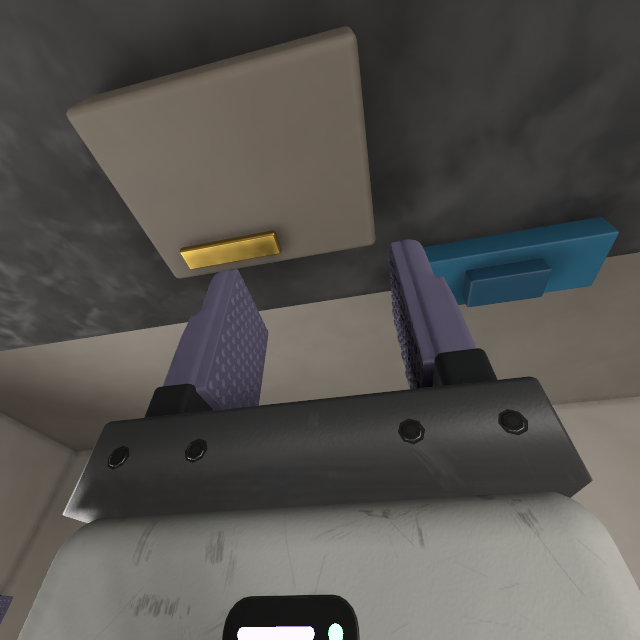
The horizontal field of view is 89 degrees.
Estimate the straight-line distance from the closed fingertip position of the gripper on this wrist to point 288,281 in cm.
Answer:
17.8

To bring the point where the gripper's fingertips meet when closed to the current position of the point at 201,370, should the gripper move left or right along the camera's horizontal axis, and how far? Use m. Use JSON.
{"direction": "left", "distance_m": 0.034}

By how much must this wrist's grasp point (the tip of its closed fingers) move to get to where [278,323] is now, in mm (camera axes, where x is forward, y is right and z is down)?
(1272, -181, 26)

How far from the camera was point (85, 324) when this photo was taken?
1.135 ft

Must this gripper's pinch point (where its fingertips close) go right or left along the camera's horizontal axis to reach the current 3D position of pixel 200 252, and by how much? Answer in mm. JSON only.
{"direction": "left", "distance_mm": 86}

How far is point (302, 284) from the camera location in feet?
1.008

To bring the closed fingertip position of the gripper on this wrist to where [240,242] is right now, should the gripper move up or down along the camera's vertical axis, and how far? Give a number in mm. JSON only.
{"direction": "up", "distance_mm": 43}

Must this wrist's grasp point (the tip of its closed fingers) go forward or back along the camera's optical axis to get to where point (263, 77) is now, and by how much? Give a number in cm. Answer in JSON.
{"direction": "forward", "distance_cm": 3.2}

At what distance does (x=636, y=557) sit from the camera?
1425 mm

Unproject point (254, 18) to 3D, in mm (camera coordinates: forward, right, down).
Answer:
(173, -35, -161)

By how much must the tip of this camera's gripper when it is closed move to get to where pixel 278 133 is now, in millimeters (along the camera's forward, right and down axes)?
(51, -24, -94)

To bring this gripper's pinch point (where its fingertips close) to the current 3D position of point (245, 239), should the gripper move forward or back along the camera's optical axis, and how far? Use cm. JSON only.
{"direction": "forward", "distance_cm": 9.4}

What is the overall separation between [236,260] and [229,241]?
0.016 meters

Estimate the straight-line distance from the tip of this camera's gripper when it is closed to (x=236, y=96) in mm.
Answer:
121

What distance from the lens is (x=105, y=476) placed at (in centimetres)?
6.6

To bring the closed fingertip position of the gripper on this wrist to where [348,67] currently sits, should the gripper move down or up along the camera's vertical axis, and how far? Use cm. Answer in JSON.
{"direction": "up", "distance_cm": 11.4}

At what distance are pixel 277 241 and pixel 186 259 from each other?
6.9 centimetres

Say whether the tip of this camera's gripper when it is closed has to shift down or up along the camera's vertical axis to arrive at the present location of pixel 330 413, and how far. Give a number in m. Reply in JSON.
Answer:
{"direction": "down", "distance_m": 0.030}

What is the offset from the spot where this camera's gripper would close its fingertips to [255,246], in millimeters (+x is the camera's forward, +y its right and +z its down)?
(97, -46, -41)
